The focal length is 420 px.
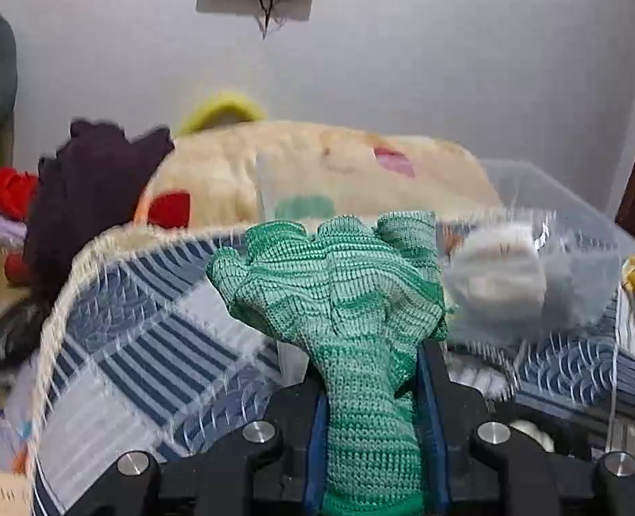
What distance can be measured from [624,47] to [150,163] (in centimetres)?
229.4

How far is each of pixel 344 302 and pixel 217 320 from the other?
0.595 ft

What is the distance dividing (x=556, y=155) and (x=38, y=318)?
2.217 meters

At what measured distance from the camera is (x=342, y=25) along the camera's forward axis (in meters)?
1.406

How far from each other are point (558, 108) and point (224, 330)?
2.063 metres

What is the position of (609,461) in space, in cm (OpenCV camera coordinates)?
(5.4, 4.0, 5.8)

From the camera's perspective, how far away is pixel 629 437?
0.185m

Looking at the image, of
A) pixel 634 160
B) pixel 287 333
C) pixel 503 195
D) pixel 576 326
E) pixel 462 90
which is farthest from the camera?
pixel 634 160

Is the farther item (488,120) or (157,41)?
(488,120)

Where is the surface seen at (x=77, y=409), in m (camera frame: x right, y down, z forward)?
(-0.144, 0.088, 0.206)

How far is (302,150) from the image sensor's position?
0.785m

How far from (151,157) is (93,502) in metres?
0.773

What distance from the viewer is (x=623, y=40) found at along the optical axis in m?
1.549

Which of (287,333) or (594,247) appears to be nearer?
(287,333)

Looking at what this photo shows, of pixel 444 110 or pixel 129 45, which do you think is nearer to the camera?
pixel 129 45

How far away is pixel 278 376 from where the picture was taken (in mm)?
242

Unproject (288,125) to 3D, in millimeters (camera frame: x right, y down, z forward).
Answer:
(-65, -278, 855)

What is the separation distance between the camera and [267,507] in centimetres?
6.7

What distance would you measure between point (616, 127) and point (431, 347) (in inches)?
97.99

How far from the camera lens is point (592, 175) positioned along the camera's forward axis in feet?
6.486

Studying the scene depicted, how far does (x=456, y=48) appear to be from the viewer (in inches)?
59.41

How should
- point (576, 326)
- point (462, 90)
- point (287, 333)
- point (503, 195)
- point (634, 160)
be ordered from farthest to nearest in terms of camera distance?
point (634, 160) > point (462, 90) > point (503, 195) > point (576, 326) > point (287, 333)

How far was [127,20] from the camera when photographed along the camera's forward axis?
1.244 metres
